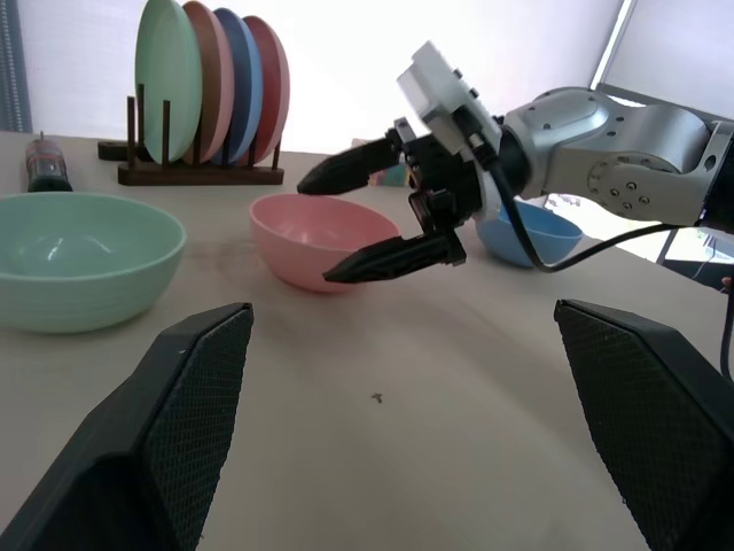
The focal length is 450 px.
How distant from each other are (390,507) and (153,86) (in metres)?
0.565

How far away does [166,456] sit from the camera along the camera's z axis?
62 mm

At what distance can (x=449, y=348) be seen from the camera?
35.0 cm

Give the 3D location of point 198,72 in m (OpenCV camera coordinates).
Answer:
(-0.198, -0.237, 0.521)

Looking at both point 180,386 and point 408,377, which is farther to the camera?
point 408,377

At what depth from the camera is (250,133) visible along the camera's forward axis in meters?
0.578

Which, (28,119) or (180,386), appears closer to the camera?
(180,386)

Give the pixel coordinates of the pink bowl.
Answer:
[303,235]

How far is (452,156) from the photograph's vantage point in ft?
0.958

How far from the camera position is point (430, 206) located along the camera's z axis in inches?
11.57

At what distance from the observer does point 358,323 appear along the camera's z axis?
0.355 meters

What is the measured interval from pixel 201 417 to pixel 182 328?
0.016m

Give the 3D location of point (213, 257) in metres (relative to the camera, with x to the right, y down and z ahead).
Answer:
(-0.138, -0.017, 0.403)

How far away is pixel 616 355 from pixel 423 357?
0.838 ft

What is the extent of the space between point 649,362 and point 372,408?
0.714ft

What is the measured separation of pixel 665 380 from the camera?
0.067m

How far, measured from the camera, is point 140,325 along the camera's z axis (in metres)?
0.293

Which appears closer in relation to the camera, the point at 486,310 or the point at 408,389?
the point at 408,389
